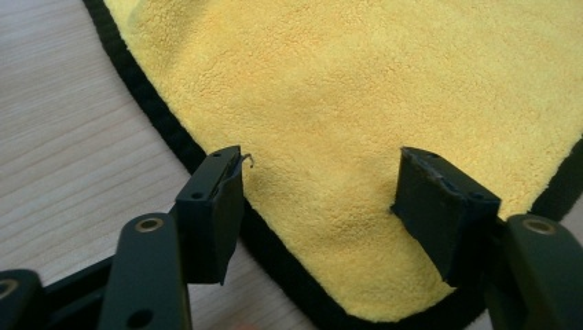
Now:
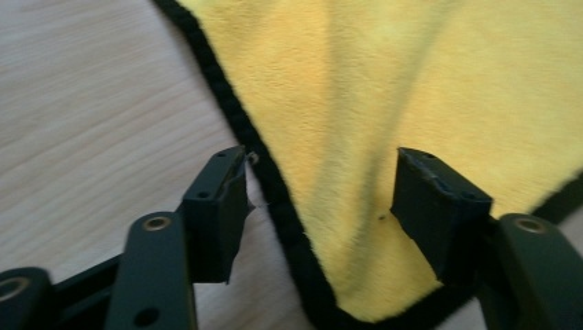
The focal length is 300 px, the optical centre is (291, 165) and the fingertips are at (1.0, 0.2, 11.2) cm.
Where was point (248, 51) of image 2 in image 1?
[178, 63]
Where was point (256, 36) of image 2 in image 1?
[186, 45]
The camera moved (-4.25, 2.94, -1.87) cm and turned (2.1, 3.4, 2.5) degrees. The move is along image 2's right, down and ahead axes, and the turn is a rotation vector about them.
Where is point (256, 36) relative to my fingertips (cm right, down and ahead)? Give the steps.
Same point in image 1: (186, 45)
Lens distortion: small
Corrected for the turn = (186, 45) rotated by (-2.1, -3.4, -2.5) degrees = (162, 60)
Parallax in x = 162 - 256 = -94 px
Pixels from centre = 162 - 291 = -129 px
Depth = (focal length · move right - pixels from centre · move ahead) / parallax = (300 · (-4.25) - (-129) · (-1.87)) / (-94) = (-1275 - 241.23) / (-94) = -1516.23 / (-94) = 16.1 cm
Right of the camera = (x - centre x) · depth / focal length = (256 - 291) · 16.1 / 300 = -1.9 cm
Down from the camera = (y - centre y) · depth / focal length = (36 - 165) · 16.1 / 300 = -6.9 cm
From the fingertips = (right, down, depth) - fingertips = (-1.9, -6.9, 16.1) - (1.0, 0.2, 11.2) = (-2.9, -7.1, 4.9) cm
Would the fingertips close on that exact spot? no
